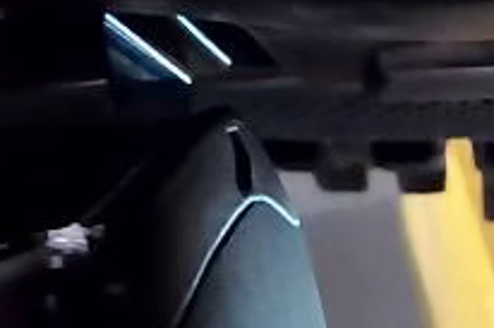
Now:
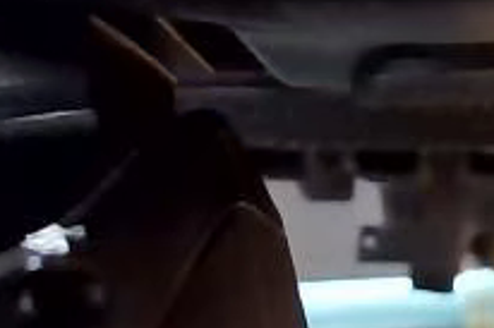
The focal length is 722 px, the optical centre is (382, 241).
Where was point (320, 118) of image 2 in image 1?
on the gripper
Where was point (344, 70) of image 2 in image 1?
on the gripper
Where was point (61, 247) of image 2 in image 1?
moved
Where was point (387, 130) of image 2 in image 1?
on the gripper
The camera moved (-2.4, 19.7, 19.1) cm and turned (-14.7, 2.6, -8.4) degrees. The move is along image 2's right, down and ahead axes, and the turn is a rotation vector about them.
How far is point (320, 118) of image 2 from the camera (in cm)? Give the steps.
In image 1: it moves with the camera, so can't triangulate
Estimated depth ≈ 7.8 cm
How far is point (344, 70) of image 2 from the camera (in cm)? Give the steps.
In image 1: it moves with the camera, so can't triangulate
Estimated depth ≈ 6.3 cm
